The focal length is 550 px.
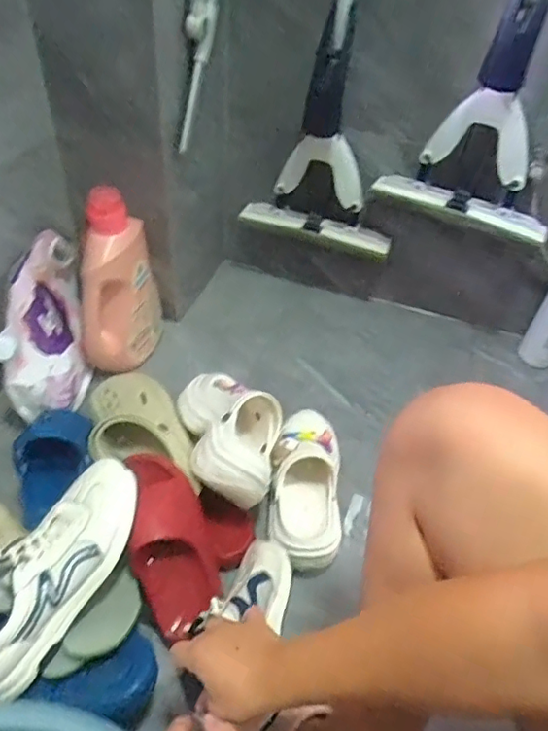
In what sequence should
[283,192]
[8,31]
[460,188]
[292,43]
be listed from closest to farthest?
[8,31], [292,43], [460,188], [283,192]

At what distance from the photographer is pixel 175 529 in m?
0.710

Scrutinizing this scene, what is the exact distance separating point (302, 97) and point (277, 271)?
0.412 m

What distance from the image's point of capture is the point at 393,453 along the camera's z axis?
448mm

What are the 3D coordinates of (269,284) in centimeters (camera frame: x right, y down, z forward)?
(-1.0, -19.1, 129.7)

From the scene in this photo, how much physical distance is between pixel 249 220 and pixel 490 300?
0.532m

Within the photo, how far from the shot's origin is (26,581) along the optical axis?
0.596 m

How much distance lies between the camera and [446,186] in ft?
3.394

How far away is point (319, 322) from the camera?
3.865 feet

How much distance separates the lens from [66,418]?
2.804 ft

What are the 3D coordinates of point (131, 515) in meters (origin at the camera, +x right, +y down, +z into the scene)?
(-0.174, 0.184, 0.675)

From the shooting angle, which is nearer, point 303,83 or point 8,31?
point 8,31

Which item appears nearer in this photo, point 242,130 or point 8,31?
point 8,31

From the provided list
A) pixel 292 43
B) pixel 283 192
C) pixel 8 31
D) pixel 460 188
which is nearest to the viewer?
pixel 8 31

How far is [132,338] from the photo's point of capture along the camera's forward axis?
100.2 cm

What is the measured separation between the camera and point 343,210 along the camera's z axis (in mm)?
1102

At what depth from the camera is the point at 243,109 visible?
107.0cm

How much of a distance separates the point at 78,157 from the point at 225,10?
1.186 ft

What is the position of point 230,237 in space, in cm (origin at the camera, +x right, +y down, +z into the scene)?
(-10.0, -29.7, 128.0)

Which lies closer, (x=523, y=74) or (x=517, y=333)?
(x=523, y=74)

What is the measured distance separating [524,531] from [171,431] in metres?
0.527

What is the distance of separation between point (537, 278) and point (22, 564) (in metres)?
0.971

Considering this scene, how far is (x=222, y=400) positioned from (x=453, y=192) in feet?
1.866
